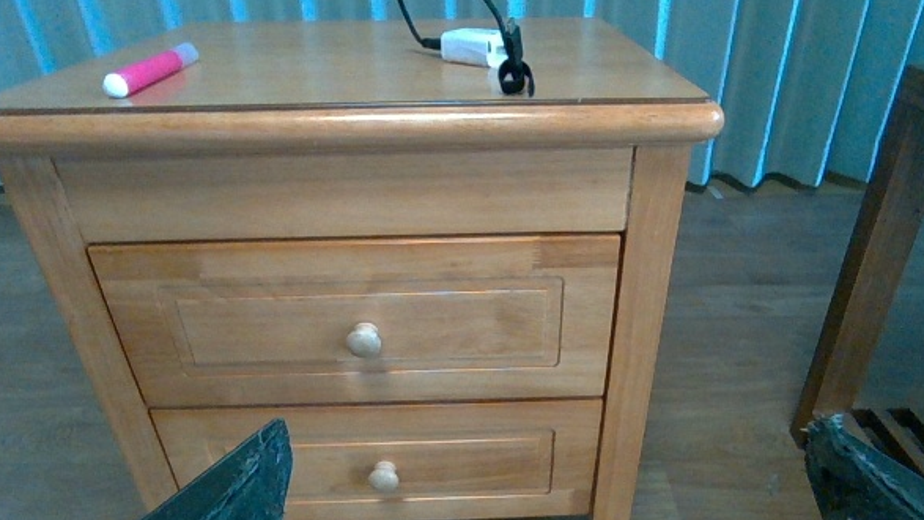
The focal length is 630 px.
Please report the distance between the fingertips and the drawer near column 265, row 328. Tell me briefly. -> Something like 402mm.
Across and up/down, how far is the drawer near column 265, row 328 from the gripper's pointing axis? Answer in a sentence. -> Go 173mm to the left and 184mm down.
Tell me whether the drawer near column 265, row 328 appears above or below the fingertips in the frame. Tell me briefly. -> In the frame, the drawer near column 265, row 328 is above the fingertips.
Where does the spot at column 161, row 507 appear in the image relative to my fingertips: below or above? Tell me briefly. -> In the image, the spot at column 161, row 507 is below the fingertips.
